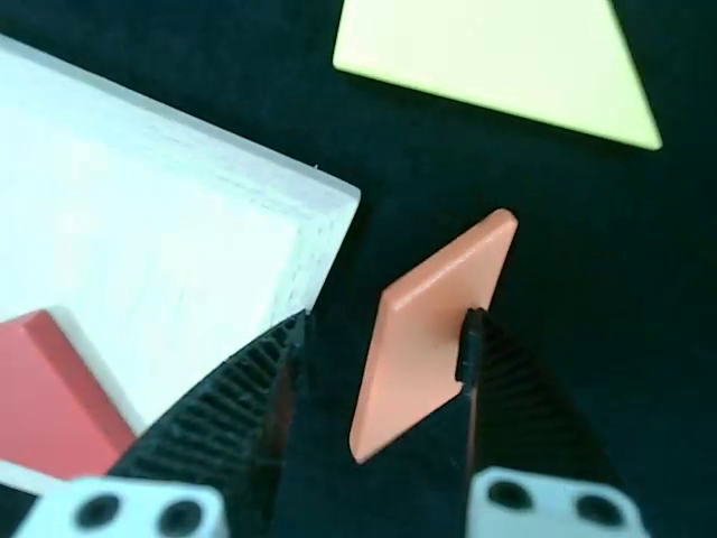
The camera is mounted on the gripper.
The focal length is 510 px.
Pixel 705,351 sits 13.5 centimetres from the camera.
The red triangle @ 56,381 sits 13.5 centimetres from the camera.
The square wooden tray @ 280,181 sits 11.8 centimetres from the camera.
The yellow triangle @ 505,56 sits 10.4 centimetres from the camera.
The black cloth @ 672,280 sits 12.6 centimetres from the camera.
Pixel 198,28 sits 10.6 centimetres from the camera.
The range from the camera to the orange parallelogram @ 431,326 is 12.7 centimetres.
